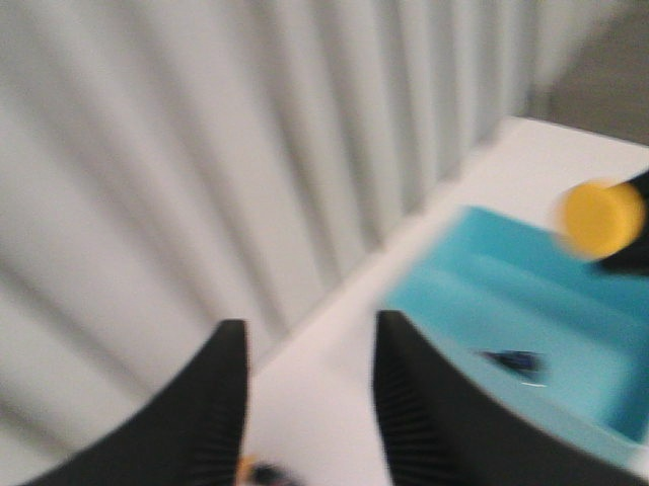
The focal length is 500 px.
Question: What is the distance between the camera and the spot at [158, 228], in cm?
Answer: Approximately 53.7 centimetres.

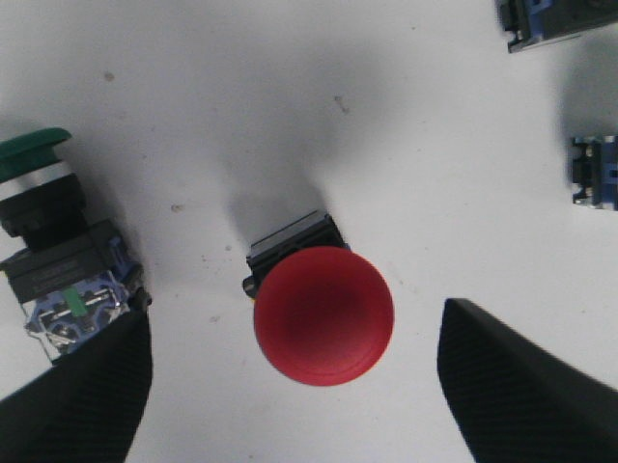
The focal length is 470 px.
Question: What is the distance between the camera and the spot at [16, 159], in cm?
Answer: Approximately 16.2 centimetres.

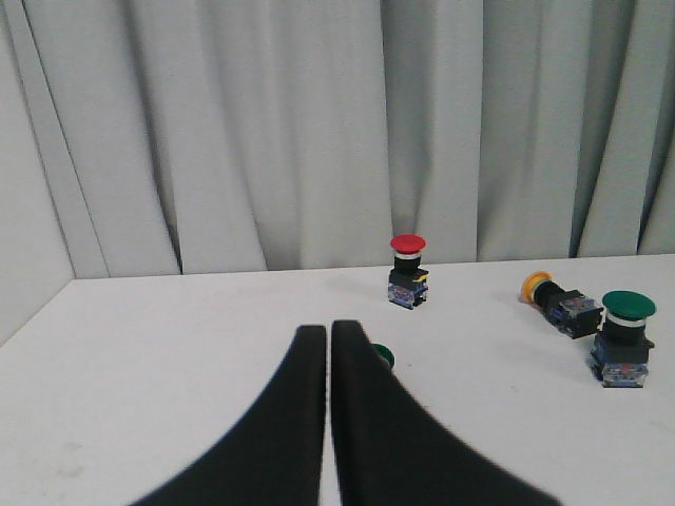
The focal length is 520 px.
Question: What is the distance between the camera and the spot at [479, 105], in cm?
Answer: Approximately 59.9 centimetres.

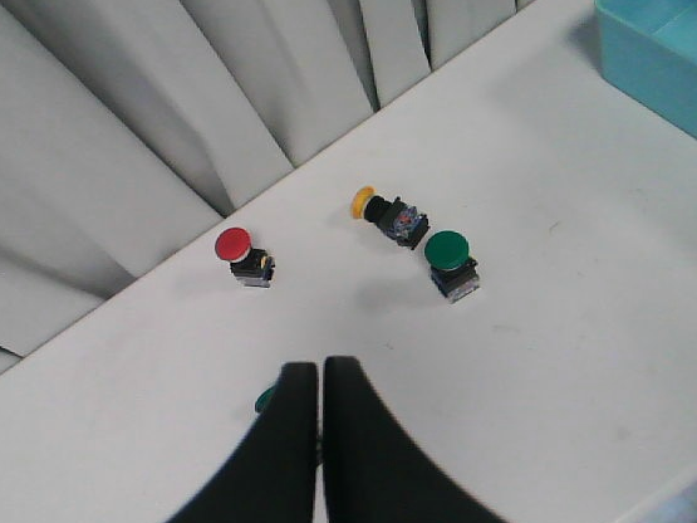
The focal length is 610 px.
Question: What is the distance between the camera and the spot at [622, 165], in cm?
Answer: Approximately 61.0 centimetres.

